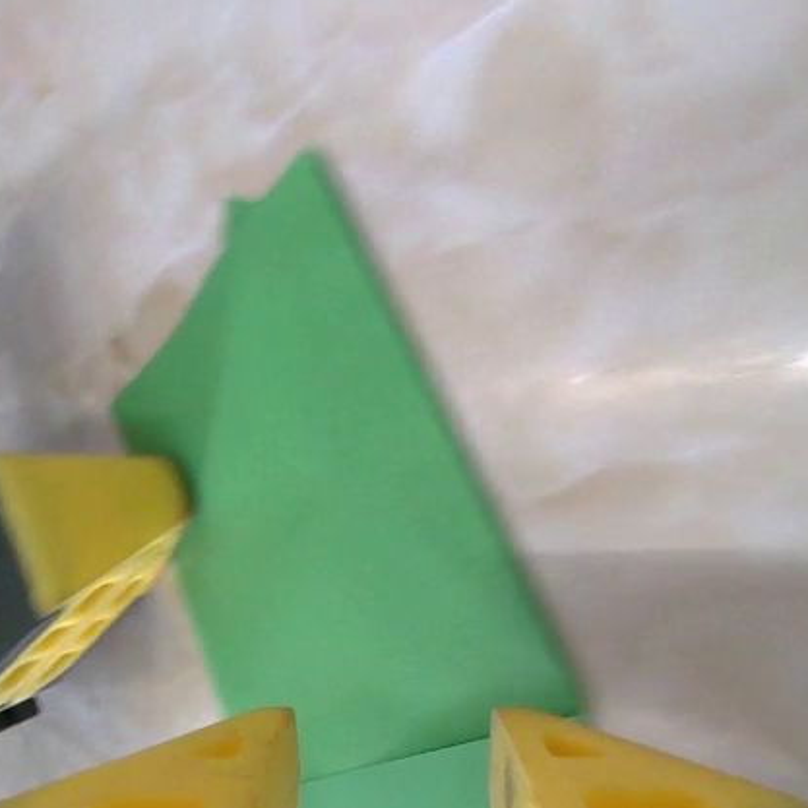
Quick one: fingertip distance to the green paper at x=357, y=586, in inches?
2 inches
